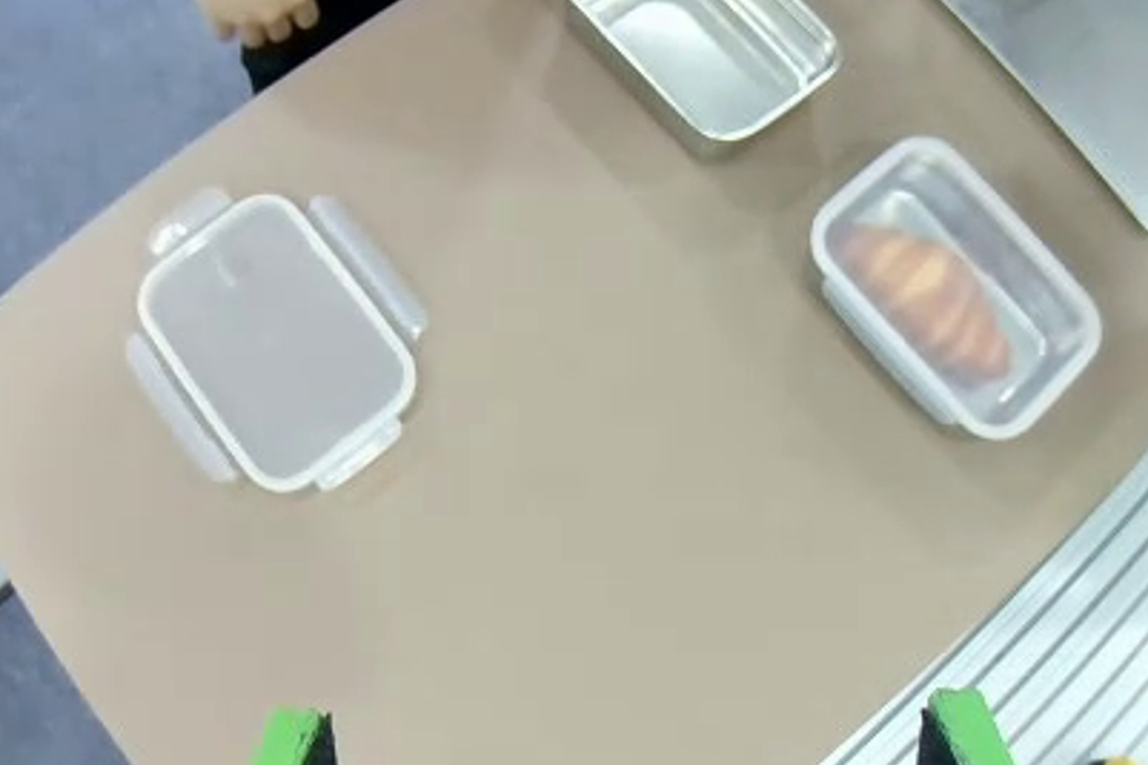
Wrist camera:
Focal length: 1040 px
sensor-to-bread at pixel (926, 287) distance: 26.3 in
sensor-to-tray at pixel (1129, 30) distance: 30.0 in
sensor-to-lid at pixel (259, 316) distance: 25.6 in
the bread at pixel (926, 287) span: 5.3 in
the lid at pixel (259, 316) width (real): 5.3 in
